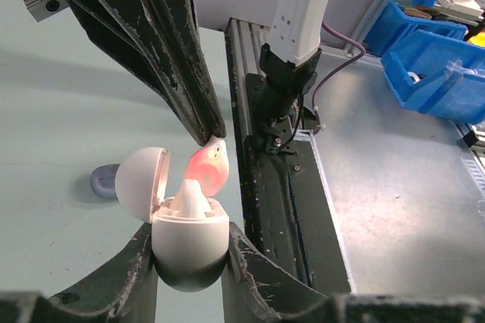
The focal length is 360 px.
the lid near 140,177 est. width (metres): 0.02
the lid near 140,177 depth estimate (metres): 0.12
